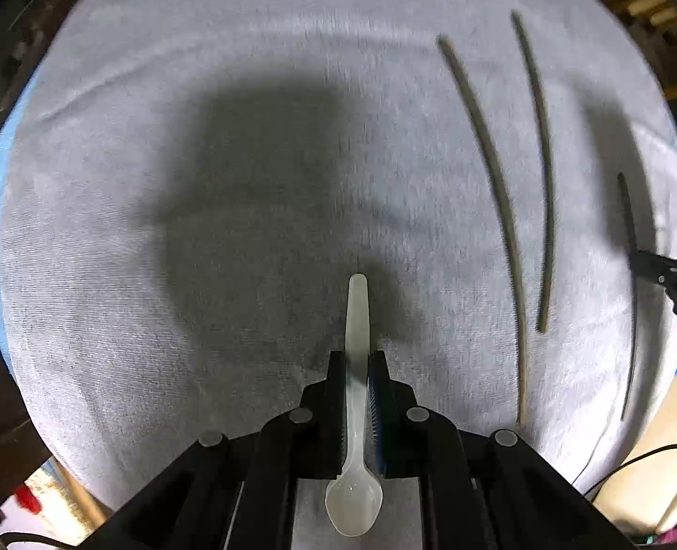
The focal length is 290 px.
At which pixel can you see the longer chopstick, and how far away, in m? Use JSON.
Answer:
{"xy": [494, 188], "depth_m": 0.120}

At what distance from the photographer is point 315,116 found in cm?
11.3

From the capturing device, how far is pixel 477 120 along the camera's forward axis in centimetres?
11.9

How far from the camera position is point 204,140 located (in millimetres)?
108

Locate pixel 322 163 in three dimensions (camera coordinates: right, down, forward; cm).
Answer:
(-0.7, -4.6, 11.3)

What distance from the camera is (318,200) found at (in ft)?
0.371

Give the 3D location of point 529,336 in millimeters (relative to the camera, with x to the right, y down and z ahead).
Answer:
(98, 31, 122)

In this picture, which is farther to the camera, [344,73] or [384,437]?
[344,73]

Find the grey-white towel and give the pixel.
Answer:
(212, 291)

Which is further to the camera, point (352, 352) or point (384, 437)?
point (352, 352)

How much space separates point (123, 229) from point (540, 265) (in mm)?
204

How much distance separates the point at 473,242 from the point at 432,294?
0.031 metres

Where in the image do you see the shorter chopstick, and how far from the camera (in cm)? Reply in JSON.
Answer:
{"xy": [545, 151], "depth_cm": 12.2}

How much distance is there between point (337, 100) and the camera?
11.3 cm

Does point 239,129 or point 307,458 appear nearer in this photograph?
point 307,458

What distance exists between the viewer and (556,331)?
123mm

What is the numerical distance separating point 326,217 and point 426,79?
9.1 centimetres

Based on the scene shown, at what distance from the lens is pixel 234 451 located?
0.065 m

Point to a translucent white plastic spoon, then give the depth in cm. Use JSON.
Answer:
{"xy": [355, 386], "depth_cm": 10.6}

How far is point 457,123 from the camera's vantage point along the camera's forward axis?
11.8cm

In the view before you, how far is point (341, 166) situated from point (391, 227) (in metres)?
0.033
